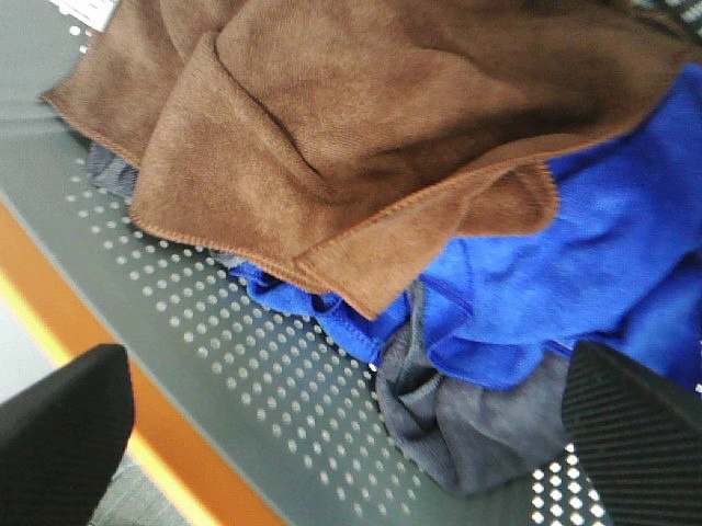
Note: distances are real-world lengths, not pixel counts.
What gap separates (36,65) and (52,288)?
0.127 m

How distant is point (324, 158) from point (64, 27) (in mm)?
155

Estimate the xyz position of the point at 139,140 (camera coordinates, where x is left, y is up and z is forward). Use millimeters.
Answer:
(111, 52, 290)

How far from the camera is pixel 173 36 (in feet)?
0.880

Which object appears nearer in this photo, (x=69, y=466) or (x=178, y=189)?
(x=69, y=466)

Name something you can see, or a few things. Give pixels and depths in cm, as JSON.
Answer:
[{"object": "blue cloth", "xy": [614, 241], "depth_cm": 24.4}, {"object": "smaller grey cloth", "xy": [461, 427], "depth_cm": 29.0}, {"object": "towel", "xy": [362, 119], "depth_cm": 24.5}, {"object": "thick folded hem", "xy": [461, 197], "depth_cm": 23.6}]

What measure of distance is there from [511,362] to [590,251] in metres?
0.069

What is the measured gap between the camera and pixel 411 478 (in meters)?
0.288

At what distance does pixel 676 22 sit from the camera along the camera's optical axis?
0.262 meters

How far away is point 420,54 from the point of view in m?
0.239

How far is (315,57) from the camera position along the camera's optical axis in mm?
240

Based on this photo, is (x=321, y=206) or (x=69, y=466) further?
(x=321, y=206)

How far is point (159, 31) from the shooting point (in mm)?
284

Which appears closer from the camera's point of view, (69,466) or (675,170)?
(69,466)

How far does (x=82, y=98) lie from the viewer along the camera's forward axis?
0.299m

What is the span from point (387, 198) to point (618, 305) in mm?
114

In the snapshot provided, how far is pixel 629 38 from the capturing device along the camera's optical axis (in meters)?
0.219

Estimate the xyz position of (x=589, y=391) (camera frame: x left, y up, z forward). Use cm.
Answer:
(-4.9, -3.1, 11.1)
